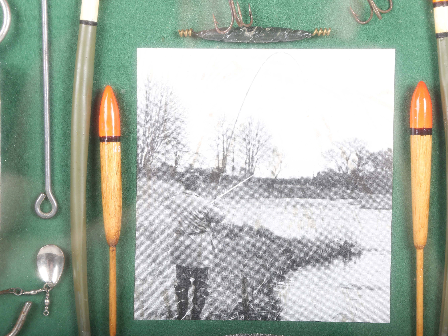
Along the camera's viewing axis, the orange tipped float at (x=420, y=191) is 17.1 centimetres out.
The silver spoon lure at (x=46, y=273) is at a depth of 17.9 centimetres.
From the orange tipped float at (x=420, y=191) to the silver spoon lure at (x=46, y=273) it is 16.2 centimetres.
